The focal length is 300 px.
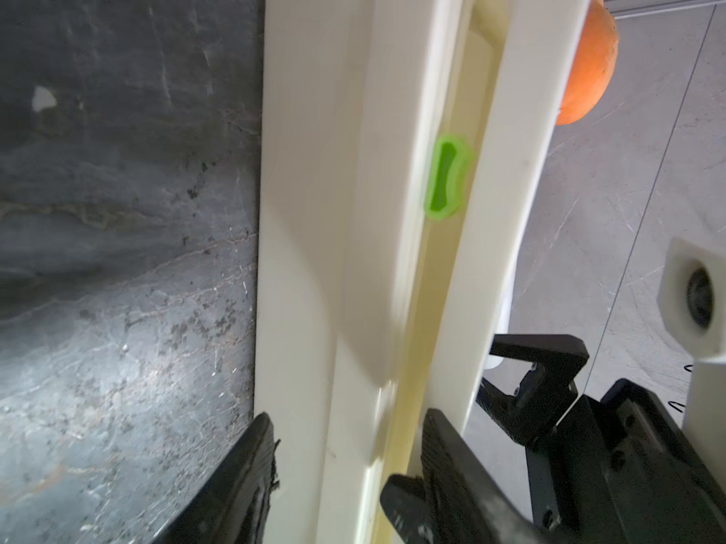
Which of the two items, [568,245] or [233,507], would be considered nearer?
[233,507]

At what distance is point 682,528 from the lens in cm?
9.8

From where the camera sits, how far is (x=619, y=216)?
1.748 ft

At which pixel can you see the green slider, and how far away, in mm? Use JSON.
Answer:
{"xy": [446, 183], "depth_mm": 83}

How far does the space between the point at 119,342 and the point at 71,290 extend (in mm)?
23

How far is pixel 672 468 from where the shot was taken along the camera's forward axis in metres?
0.108

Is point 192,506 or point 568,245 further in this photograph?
point 568,245

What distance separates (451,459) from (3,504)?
0.134m

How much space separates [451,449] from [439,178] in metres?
0.066

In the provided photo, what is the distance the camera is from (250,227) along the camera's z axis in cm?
13.2

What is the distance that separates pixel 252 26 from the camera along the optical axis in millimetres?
110

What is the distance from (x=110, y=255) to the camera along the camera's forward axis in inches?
3.69

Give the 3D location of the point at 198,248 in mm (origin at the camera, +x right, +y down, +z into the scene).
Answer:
(-65, -9, 116)

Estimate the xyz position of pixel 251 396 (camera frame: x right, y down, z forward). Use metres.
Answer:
(-0.059, 0.061, 0.160)

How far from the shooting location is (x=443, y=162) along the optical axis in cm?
8.2

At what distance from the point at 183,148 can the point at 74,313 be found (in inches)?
2.38

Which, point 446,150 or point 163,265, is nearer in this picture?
point 446,150

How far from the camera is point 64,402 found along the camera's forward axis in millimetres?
95
